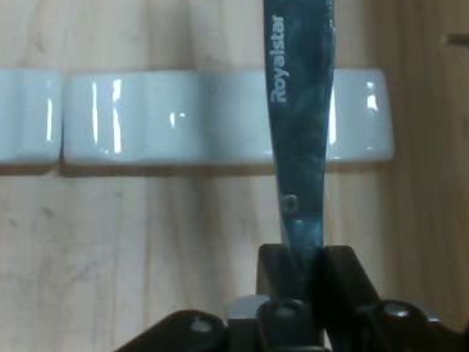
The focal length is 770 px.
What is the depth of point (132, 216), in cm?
26.5
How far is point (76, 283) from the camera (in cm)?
25.9
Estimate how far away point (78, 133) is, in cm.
26.2
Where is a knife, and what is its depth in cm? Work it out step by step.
Location: (296, 72)
Edges: (266, 63), (334, 62)
Size in pixels = sqrt((334 - 266)^2 + (63 - 62)^2) = 68 px
Actual size: about 1.6 cm
Distance = focal length * actual size / size in pixels = 770 * 1.6 / 68 = 18.1 cm
